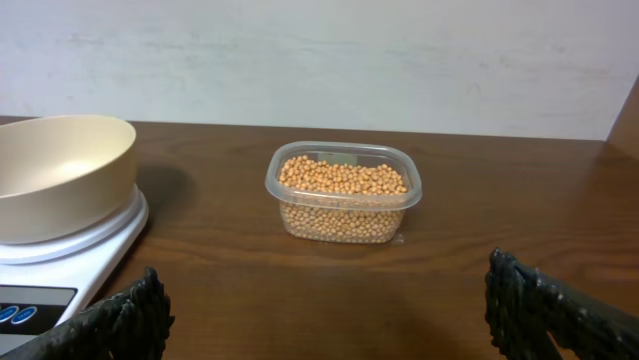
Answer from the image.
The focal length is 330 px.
[request] Should a rope on the scale at (56, 270) be pulled leftwards to centre it in the frame?
[reply] no
[request] Measured horizontally, which side edge of the photo is a longer distance from the bowl at (67, 155): right or left?
[reply] right
